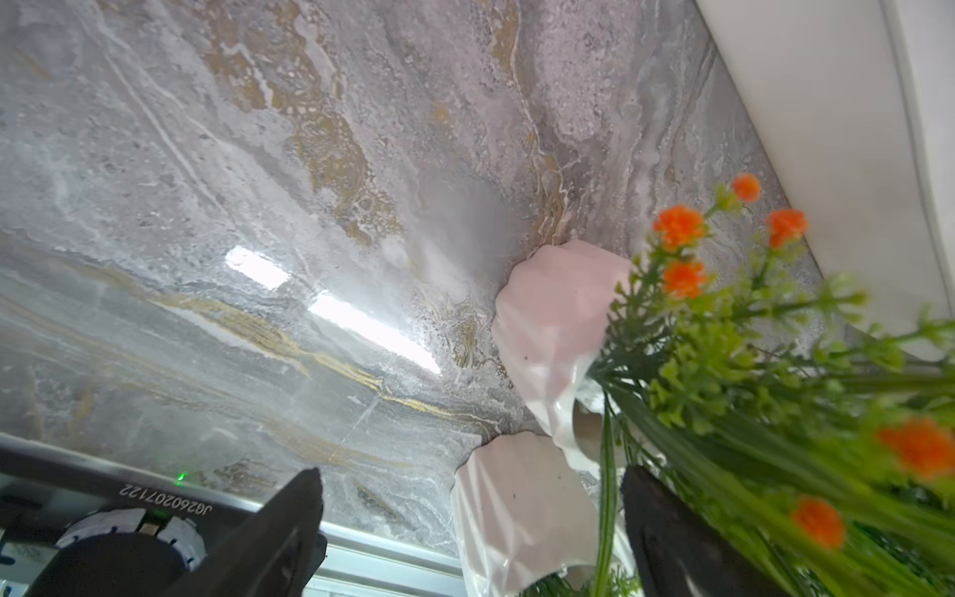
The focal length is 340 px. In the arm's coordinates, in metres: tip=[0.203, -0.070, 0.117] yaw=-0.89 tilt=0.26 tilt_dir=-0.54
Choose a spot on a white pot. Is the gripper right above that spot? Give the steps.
White pot: at (527, 516)
Going straight down, the gripper lands at: (427, 316)
Gap right in the image ≈ 0.044 m
Gap up in the image ≈ -0.095 m
Image right, in the arm's axes = (cos(yaw), sin(yaw)) = (cos(-0.89), sin(-0.89)) = (0.629, -0.777)
Image up, in the arm's axes = (-sin(yaw), cos(yaw)) = (0.777, 0.629)
Move = gap right * image right + gap up * image up = 0.044 * (0.629, -0.777) + (-0.095) * (0.777, 0.629) = (-0.046, -0.094) m
New position = tip + move = (0.203, -0.070) + (-0.046, -0.094) = (0.157, -0.164) m
Distance to move = sqrt((-0.046)^2 + (-0.094)^2) = 0.105 m
Lined up (within 0.02 m)? 0.105 >= 0.02, so no
